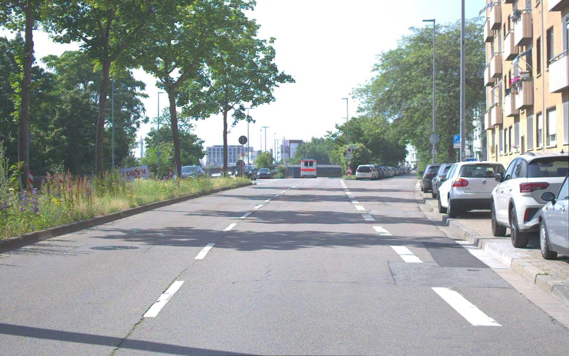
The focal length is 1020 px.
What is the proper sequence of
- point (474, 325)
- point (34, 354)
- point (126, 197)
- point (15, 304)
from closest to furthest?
point (34, 354)
point (474, 325)
point (15, 304)
point (126, 197)

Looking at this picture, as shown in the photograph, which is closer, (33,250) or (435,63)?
(33,250)

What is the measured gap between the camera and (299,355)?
815 cm

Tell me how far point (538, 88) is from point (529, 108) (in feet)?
18.4

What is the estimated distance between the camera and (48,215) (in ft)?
63.8

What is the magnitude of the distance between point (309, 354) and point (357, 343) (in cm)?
74

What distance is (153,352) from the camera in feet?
26.8

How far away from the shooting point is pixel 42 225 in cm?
1972

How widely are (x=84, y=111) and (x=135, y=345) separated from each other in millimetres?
73010

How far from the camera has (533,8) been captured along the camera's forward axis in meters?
43.7

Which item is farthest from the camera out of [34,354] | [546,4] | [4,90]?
[4,90]

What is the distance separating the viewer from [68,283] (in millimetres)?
12633

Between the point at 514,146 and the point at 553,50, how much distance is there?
1828 cm

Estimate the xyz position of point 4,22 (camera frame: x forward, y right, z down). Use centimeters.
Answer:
(2574, -704, -382)

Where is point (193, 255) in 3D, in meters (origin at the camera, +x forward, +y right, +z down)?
(16.62, -1.45, 1.31)

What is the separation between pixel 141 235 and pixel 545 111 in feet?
77.7

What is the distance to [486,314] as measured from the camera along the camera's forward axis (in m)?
10.4

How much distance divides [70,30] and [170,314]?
23209mm

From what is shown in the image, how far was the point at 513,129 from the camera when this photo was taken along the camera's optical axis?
5518 centimetres

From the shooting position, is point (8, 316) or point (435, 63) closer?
point (8, 316)

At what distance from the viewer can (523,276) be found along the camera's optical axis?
45.7 feet

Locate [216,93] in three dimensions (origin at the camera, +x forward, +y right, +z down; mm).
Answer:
(61253, -3989, -4843)
